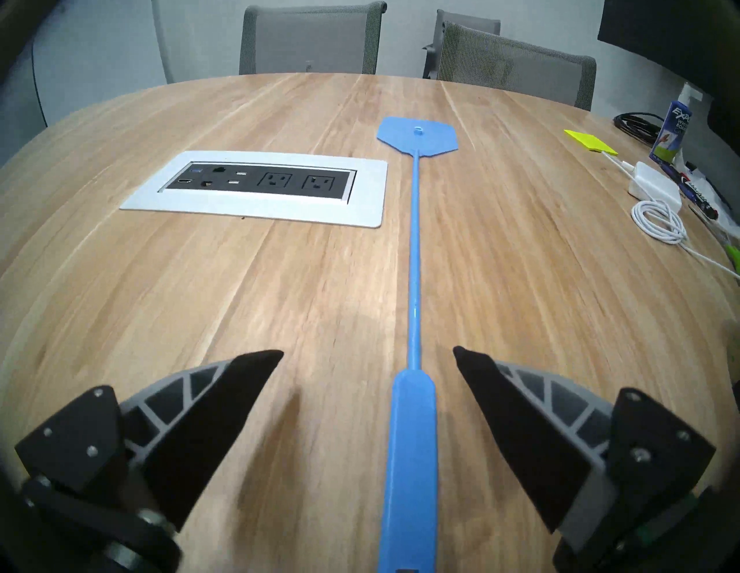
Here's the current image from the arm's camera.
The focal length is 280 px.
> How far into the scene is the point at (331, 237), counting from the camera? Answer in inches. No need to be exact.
8
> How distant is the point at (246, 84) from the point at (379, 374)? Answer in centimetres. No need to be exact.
69
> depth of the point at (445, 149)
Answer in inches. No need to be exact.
13
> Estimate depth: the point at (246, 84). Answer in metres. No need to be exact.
0.56
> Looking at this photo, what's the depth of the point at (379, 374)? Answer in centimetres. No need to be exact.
14
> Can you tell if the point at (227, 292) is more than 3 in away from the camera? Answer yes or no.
yes
